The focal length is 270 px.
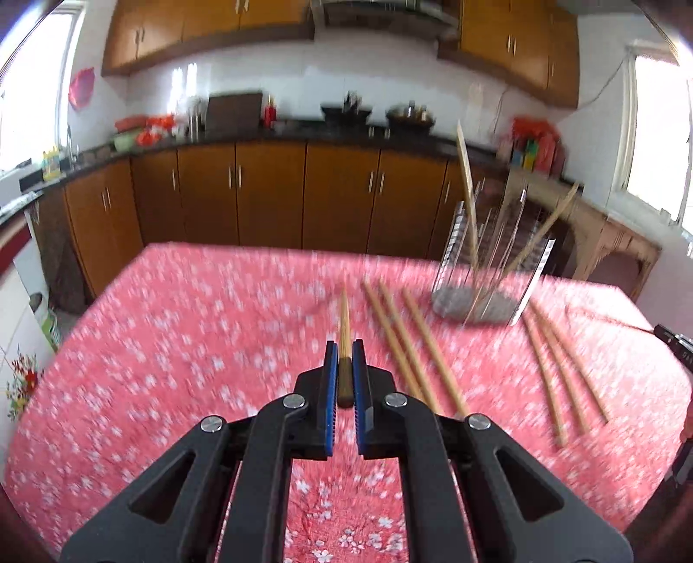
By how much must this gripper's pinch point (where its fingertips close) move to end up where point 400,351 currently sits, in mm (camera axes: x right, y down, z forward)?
(59, 40, 147)

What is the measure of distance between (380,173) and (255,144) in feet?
2.219

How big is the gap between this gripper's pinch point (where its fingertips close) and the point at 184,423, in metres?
0.168

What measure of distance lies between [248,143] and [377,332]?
1295mm

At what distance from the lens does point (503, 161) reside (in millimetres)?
1673

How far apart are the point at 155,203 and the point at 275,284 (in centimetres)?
153.7

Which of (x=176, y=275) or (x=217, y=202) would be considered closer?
(x=176, y=275)

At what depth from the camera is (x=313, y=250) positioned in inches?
61.95

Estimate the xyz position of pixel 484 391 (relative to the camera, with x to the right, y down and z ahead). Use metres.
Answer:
(0.146, 0.116, 0.238)

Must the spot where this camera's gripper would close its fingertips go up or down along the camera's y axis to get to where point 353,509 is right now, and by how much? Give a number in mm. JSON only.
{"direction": "down", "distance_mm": 129}

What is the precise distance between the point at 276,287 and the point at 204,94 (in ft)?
6.584

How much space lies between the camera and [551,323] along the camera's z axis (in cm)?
34.4

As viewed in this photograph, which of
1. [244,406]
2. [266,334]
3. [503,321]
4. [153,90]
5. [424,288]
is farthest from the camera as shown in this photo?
[153,90]

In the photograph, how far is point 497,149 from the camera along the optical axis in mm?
1709

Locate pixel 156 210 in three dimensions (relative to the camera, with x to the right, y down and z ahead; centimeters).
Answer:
(-119.8, -45.1, 134.1)

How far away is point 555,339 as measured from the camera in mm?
311

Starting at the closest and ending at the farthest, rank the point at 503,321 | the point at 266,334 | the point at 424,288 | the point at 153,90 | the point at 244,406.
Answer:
the point at 244,406
the point at 266,334
the point at 503,321
the point at 424,288
the point at 153,90

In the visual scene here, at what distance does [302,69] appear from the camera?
140.0cm

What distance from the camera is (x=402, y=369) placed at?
255mm

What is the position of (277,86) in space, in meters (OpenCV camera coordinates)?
(-0.475, -1.361, 1.463)

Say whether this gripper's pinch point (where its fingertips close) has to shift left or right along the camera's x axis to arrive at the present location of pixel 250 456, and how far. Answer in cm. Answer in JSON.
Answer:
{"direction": "left", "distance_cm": 2.3}

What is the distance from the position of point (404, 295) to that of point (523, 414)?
0.224 meters

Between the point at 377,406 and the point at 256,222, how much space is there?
59.60 inches

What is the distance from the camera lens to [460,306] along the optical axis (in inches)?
12.74

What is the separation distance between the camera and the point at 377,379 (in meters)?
0.094

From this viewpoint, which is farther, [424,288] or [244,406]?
[424,288]

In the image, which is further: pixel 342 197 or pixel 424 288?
pixel 342 197
